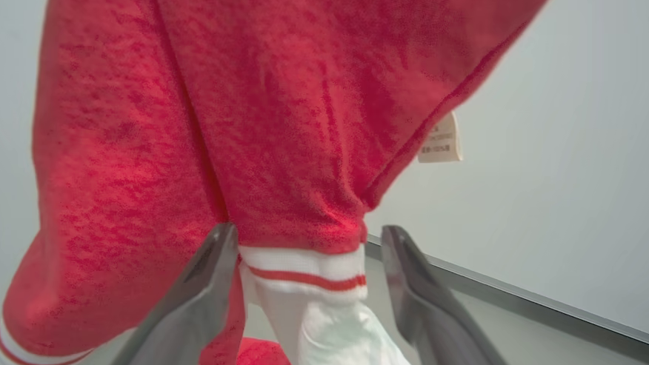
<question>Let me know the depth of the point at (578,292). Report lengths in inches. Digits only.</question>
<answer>23.7</answer>
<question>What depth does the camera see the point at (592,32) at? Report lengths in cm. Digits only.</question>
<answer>46.4</answer>
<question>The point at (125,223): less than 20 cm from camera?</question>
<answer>yes</answer>
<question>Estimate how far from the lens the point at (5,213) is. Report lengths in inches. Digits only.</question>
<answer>17.2</answer>
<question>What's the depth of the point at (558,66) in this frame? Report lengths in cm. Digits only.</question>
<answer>49.4</answer>
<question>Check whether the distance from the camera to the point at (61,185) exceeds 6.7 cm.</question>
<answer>yes</answer>
